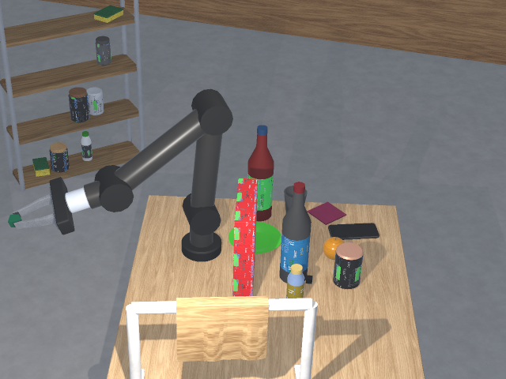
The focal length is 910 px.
(1) I want to know how far the tile at column 326, row 213 is from the camera. A rough figure will do.
Solution: 276 centimeters
(2) Please work out how wide the can at column 348, row 265 is. A rough figure will do.
Solution: 7 centimeters
(3) What distance is the box at column 244, row 237 from the camera at? A rough figure will do.
Solution: 228 centimeters
(4) Between the box at column 244, row 237 and the bottle at column 295, row 234, how far is it? A rough figure will do.
Solution: 17 centimeters
